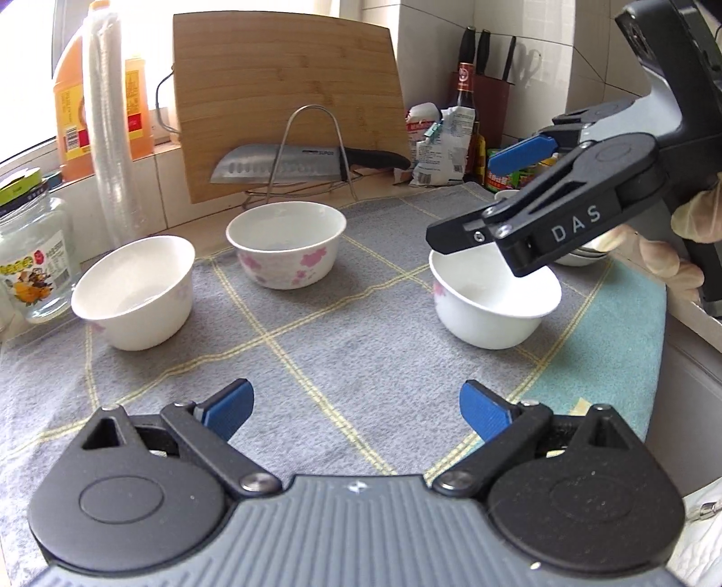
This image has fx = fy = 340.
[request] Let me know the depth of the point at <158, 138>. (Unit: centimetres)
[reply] 40.8 cm
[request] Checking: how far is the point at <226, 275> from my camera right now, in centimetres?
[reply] 31.4 cm
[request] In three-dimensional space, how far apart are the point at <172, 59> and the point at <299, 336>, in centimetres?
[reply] 34.5 cm
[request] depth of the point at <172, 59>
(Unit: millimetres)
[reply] 263 mm
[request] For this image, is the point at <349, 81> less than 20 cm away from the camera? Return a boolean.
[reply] False
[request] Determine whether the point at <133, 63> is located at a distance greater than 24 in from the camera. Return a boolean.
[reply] False
